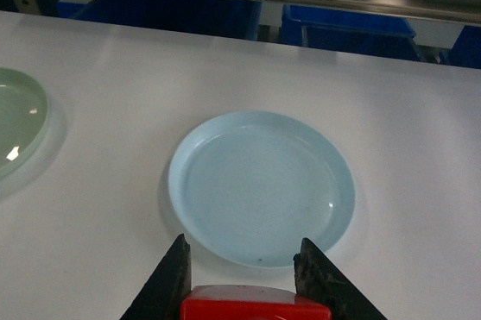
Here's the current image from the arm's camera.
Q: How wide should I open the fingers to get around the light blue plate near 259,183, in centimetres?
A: about 18.2 cm
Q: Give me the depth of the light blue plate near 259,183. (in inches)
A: about 14.2 in
